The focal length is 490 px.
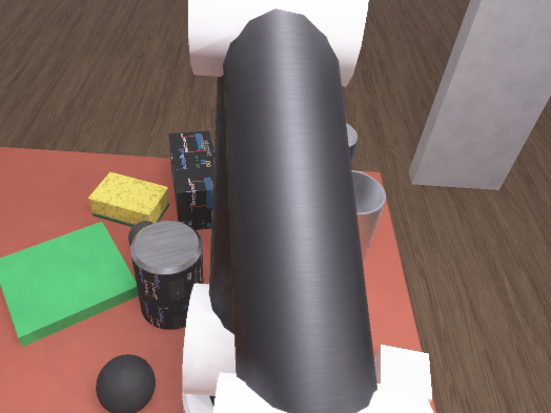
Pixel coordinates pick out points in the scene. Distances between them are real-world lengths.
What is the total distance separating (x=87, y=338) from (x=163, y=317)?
90 mm

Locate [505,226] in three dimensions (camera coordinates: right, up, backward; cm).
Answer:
(88.3, -7.7, -192.3)

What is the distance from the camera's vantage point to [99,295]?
1.830 feet

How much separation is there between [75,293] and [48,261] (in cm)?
6.3

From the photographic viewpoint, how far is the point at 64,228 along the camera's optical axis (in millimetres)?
652

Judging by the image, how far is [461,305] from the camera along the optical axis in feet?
5.356

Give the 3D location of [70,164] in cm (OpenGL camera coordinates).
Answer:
(-31.6, 6.5, -74.6)

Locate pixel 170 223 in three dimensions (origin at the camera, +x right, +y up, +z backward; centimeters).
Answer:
(-11.3, -1.8, -52.7)

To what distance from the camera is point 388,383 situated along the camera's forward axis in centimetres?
48.4

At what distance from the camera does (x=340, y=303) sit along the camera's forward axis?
23.3 cm

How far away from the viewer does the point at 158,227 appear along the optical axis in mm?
521

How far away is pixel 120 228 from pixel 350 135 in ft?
1.099

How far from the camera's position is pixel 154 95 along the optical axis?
7.799 feet

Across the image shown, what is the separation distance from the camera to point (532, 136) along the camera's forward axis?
7.862 ft

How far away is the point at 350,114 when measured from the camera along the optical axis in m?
2.402

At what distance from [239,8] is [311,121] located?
78 mm
